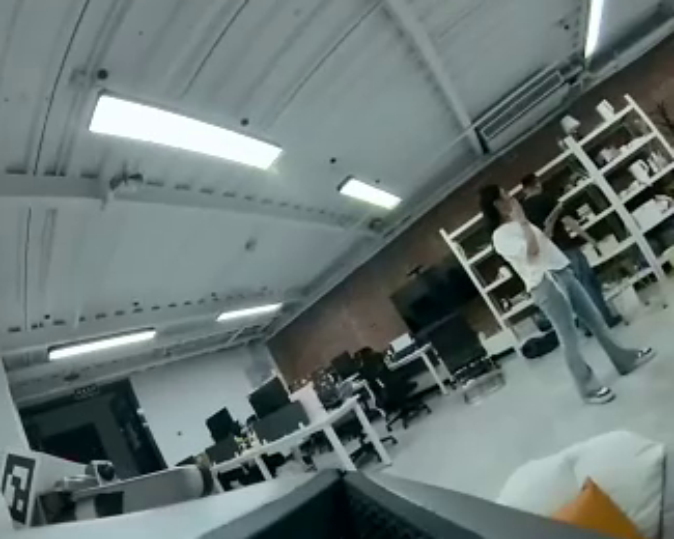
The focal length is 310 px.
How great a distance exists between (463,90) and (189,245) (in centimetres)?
334.6

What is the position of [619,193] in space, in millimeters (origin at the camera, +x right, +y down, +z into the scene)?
(3460, -1076, 3117)

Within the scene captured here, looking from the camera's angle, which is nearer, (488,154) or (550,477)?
(550,477)

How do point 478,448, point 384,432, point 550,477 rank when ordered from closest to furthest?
point 550,477
point 478,448
point 384,432

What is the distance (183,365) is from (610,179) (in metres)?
6.867

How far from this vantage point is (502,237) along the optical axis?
186.2cm

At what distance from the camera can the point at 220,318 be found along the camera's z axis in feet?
14.236

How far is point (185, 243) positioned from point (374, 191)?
6.698 ft

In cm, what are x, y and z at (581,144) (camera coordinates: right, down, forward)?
(292.5, -163.3, 318.7)

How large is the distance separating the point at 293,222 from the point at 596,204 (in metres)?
3.669

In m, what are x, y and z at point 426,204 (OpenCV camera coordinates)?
(1.336, -1.009, 4.676)

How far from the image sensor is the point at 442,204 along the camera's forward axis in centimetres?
456.6

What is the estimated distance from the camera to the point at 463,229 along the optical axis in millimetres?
4057

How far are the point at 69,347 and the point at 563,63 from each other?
6.431 meters

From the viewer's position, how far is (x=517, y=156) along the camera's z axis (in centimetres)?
400.8

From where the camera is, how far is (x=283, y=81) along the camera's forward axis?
83.33 inches

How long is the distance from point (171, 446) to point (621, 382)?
571.5 centimetres

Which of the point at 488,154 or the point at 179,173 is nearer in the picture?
the point at 179,173

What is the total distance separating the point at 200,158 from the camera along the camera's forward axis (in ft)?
7.547

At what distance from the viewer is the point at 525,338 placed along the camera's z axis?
12.199 ft

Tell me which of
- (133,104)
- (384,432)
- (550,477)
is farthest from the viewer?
(384,432)

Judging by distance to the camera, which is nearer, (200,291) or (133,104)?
(133,104)

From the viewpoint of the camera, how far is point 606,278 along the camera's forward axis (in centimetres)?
318.3
